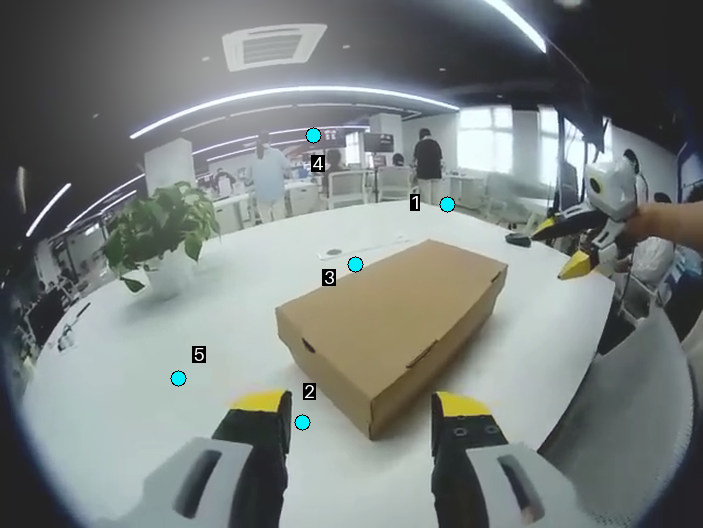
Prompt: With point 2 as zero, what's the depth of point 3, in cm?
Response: About 33.2 cm

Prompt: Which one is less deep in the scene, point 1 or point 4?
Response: Point 4

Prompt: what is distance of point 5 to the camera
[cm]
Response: About 24.9 cm

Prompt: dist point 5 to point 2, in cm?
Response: About 22.0 cm

